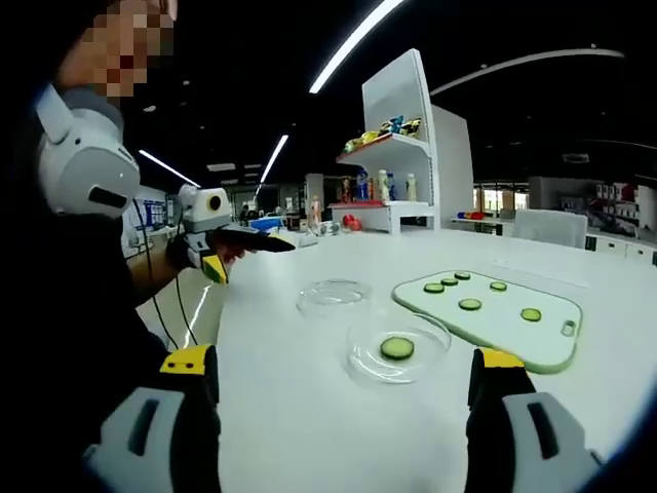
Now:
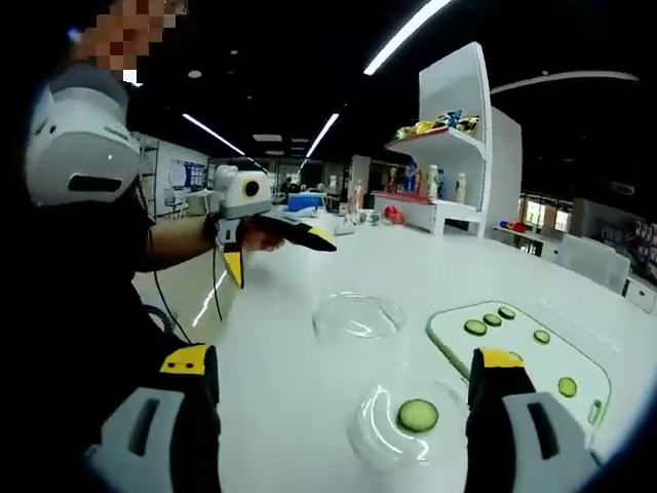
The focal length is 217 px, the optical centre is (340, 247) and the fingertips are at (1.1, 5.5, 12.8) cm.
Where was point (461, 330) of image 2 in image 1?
[421, 291]
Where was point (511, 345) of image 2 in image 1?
[469, 296]
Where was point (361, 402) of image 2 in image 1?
[349, 346]
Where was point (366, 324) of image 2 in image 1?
[341, 297]
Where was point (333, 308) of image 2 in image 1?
[311, 291]
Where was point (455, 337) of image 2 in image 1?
[416, 297]
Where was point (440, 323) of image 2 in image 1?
[403, 289]
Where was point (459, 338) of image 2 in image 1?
[420, 297]
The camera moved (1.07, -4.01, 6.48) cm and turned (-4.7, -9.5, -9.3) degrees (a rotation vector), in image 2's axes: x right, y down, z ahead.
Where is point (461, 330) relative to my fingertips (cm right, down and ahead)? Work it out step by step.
Same point in image 1: (421, 291)
Lens distortion: too large to triangulate
Estimated depth: about 23.3 cm
Right of the camera: about 15.5 cm
Down from the camera: about 10.7 cm
From the fingertips = (right, down, depth) - fingertips = (15.5, 10.7, 23.3) - (1.1, 5.5, 12.8) = (14.4, 5.2, 10.5) cm
Is that point where the fingertips would close? no
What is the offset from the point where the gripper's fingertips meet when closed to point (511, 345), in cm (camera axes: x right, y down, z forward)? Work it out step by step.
Same point in image 1: (469, 296)
Lens distortion: too large to triangulate
Estimated depth: about 18.9 cm
Right of the camera: about 21.7 cm
Down from the camera: about 12.5 cm
From the fingertips = (right, down, depth) - fingertips = (21.7, 12.5, 18.9) - (1.1, 5.5, 12.8) = (20.6, 7.0, 6.1) cm
Is that point where the fingertips would close? no
